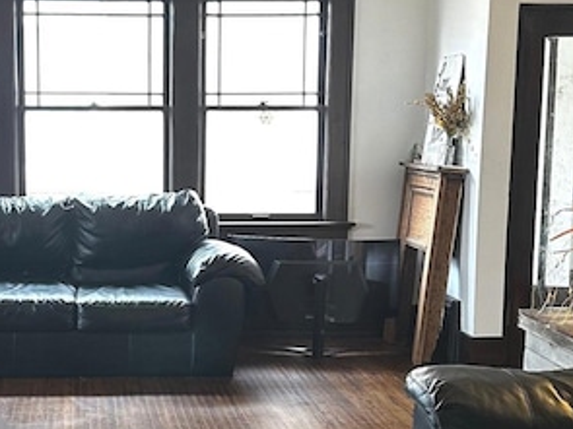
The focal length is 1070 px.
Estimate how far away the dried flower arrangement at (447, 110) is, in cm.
620.3
